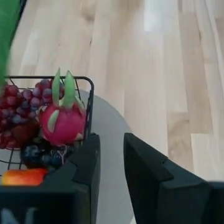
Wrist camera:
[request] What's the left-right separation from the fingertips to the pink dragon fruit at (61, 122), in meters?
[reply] 0.057 meters left
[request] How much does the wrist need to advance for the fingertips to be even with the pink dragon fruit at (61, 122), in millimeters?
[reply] 224 millimeters
